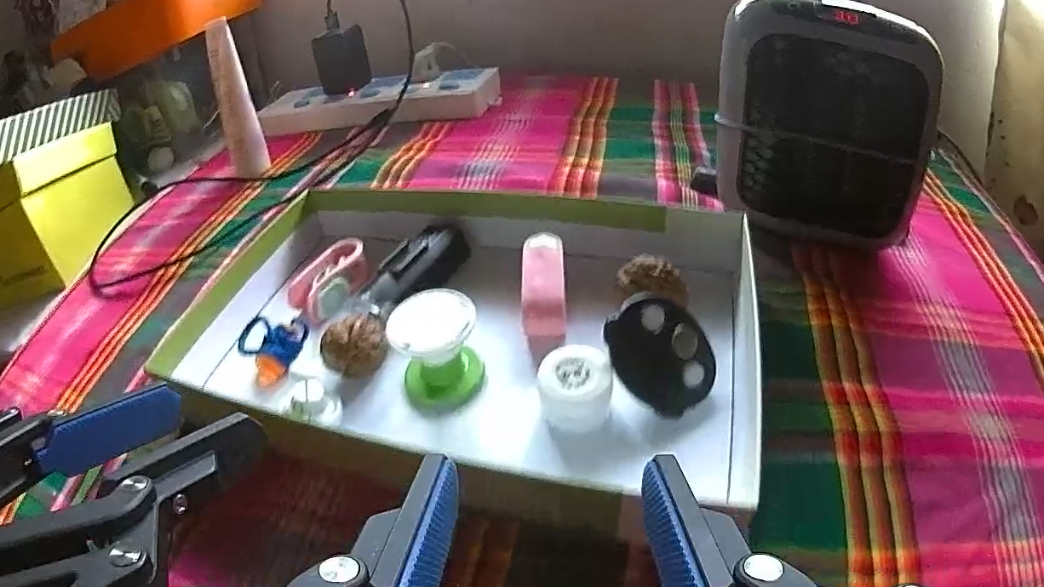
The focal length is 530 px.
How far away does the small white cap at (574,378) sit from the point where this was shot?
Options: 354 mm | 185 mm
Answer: 185 mm
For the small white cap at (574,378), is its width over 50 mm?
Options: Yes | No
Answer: No
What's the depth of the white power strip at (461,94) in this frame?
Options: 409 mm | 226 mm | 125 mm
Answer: 409 mm
